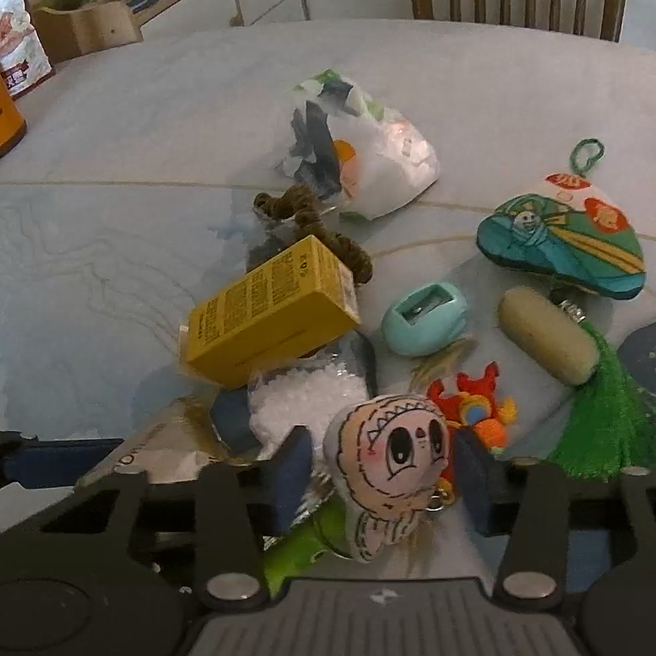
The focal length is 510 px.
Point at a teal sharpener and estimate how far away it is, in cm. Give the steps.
Position in the image: (425, 319)
Opposite edges: (386, 344), (465, 298)
Size in pixels = √((465 - 386)² + (344 - 298)²) = 91 px
Physical size ≈ 4.0 cm
Distance from the camera = focal length × physical size / size in pixels = 510 × 4.0 / 91 = 22.4 cm
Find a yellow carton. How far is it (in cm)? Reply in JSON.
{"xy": [270, 312], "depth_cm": 19.0}
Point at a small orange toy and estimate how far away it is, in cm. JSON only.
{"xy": [477, 408], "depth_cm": 19.1}
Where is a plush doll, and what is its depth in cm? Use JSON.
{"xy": [392, 460], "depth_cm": 13.5}
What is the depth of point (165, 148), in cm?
37.3
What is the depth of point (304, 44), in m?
0.47
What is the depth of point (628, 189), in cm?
28.2
